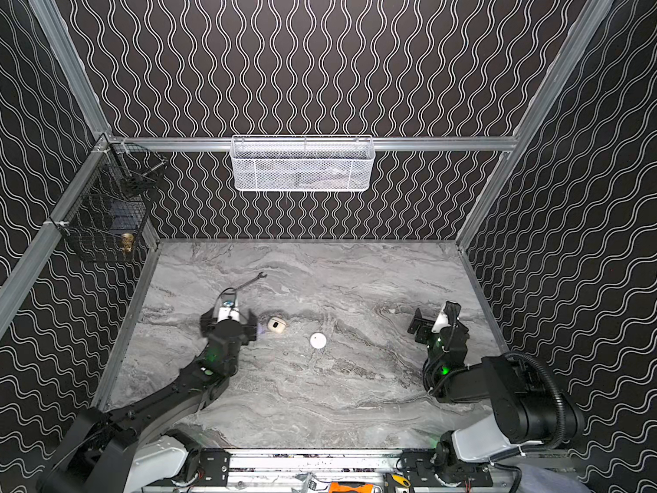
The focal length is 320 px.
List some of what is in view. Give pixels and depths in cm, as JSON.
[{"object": "white mesh basket", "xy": [278, 162], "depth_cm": 61.1}, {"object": "black wire basket", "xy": [107, 220], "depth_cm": 95.7}]
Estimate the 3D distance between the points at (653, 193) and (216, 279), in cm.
106.7
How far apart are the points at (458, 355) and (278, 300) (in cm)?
54.9
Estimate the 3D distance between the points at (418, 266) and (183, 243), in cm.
87.4
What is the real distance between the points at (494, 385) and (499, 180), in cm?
77.5
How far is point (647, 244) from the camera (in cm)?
107.4
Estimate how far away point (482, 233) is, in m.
1.14
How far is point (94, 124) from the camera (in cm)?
88.2
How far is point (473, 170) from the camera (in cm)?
103.4
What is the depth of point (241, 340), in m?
0.67
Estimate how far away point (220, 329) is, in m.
0.66
